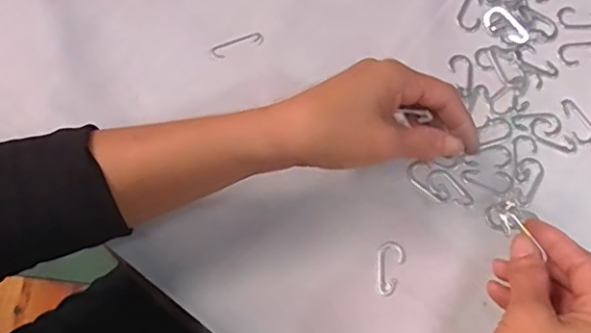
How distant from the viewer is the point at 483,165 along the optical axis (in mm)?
407

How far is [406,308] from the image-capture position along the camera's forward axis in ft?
1.26

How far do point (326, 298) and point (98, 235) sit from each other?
15.8 cm

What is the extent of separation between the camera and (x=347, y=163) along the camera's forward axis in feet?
1.04

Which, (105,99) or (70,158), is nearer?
(70,158)

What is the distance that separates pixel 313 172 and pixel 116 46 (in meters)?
0.18

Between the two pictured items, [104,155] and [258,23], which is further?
[258,23]

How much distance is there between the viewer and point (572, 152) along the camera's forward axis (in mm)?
408

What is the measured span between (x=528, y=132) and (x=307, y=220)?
0.18 meters

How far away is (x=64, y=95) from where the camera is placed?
42.1 cm

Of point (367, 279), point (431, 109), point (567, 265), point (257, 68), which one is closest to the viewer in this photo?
point (567, 265)

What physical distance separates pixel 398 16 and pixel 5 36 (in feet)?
1.01

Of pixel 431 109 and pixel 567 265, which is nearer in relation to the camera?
pixel 567 265

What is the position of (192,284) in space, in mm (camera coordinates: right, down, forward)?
(-71, 81, 380)

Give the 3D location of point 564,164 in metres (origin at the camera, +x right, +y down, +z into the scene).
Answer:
(0.196, -0.002, 0.406)

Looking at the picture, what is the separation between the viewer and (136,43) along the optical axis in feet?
1.41

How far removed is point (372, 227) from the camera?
398 millimetres

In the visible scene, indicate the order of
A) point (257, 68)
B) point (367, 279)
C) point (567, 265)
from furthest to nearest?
point (257, 68) → point (367, 279) → point (567, 265)

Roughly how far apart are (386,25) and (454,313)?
0.722 ft

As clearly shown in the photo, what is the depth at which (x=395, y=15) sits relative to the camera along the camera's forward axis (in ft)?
1.43

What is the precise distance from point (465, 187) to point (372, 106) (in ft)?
0.43

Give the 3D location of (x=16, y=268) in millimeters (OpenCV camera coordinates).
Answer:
(-172, 63, 339)

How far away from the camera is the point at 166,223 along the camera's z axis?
39.0cm
